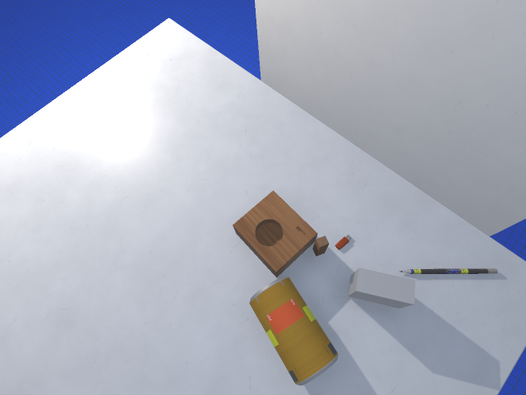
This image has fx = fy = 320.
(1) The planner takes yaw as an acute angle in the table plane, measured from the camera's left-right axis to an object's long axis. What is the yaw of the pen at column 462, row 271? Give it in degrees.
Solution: 0 degrees
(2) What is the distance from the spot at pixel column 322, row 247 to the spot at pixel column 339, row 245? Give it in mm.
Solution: 56 mm
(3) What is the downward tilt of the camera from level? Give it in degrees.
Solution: 66 degrees
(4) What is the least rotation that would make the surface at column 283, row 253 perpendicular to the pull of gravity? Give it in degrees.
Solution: 0 degrees
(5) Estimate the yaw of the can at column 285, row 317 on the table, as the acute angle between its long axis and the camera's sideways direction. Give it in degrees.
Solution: 58 degrees
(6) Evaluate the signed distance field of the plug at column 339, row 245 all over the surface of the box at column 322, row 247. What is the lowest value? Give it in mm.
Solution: 20 mm
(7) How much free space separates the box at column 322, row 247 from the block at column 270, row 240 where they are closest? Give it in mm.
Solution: 6 mm
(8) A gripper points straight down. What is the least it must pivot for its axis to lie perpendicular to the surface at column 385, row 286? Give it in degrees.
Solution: 0 degrees
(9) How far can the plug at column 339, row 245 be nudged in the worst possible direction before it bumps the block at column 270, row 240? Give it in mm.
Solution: 31 mm
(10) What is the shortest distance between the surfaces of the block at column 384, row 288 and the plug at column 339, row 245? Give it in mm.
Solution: 41 mm
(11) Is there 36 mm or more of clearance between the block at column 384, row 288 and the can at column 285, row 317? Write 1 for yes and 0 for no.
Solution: 1
